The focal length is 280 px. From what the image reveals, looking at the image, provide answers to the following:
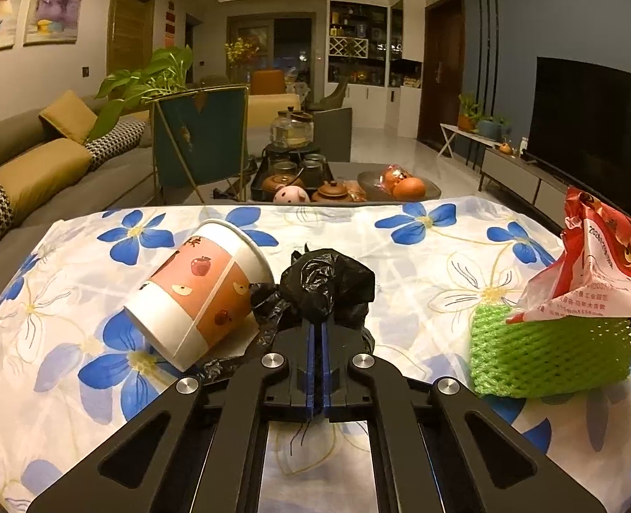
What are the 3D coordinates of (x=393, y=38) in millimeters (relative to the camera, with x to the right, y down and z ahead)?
(1323, -3673, 3406)

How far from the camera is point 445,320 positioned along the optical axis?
17.8 centimetres

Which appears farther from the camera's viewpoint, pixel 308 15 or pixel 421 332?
pixel 308 15

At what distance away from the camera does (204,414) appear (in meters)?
0.07

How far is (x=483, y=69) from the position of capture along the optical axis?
1981 millimetres

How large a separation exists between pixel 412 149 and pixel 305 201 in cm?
311.3

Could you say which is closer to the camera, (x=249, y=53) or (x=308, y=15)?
(x=249, y=53)

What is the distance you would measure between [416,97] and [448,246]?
4.39 m

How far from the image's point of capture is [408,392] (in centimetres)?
6.5

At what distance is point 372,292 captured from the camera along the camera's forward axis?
11.9cm

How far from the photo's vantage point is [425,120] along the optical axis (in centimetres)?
354.9

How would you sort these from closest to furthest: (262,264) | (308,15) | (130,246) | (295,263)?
1. (295,263)
2. (262,264)
3. (130,246)
4. (308,15)

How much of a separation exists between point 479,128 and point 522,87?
63.6 centimetres

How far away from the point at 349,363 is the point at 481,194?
2340mm

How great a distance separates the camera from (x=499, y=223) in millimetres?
273

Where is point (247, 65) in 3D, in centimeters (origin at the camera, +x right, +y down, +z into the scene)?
(-94.8, -258.8, 298.6)

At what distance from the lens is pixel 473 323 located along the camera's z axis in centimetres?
15.2

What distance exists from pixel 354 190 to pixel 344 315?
631mm

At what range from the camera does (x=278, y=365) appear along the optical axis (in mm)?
77

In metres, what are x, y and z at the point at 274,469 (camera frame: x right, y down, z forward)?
(-0.021, 0.106, 0.105)

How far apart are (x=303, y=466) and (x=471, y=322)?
0.14 meters

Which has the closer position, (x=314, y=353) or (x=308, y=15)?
(x=314, y=353)

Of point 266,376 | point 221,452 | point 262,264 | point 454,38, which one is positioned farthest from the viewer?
point 454,38
